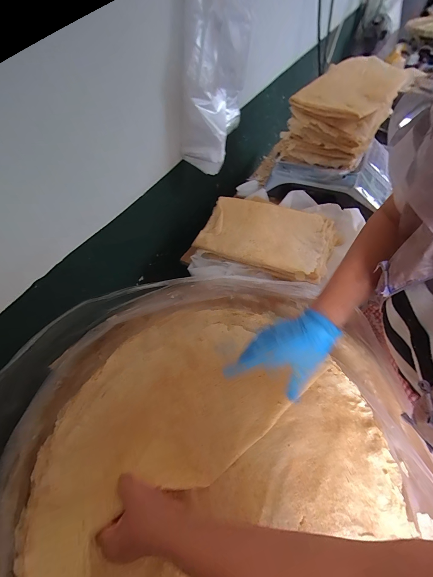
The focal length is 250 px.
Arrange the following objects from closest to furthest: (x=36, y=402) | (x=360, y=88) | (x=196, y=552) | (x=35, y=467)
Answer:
(x=196, y=552), (x=35, y=467), (x=36, y=402), (x=360, y=88)

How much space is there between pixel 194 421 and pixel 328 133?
2.288 feet

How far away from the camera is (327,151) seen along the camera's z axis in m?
0.619

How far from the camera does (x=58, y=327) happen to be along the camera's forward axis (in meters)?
0.429

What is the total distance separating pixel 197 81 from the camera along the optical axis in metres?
0.488

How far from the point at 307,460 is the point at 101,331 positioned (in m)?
0.430

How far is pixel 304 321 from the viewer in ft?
1.210

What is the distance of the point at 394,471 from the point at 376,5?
94.11 inches

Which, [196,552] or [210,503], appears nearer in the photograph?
[196,552]

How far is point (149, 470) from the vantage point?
0.401 m

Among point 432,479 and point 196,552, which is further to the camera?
point 432,479

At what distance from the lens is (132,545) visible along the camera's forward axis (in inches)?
10.33

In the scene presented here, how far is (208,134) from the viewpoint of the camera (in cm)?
57.6

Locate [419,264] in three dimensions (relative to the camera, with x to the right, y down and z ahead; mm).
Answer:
(194, -23, 235)

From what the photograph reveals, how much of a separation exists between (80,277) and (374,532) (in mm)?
641

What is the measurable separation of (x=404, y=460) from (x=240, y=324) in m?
0.339

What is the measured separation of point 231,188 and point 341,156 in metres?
0.489

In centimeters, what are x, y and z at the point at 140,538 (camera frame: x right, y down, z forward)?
(-8.2, 27.1, 26.6)

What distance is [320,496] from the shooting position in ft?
1.228

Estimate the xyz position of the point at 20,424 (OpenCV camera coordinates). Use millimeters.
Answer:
(-336, 234, 422)

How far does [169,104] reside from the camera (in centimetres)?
47.8

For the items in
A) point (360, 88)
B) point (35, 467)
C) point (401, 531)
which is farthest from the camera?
point (360, 88)
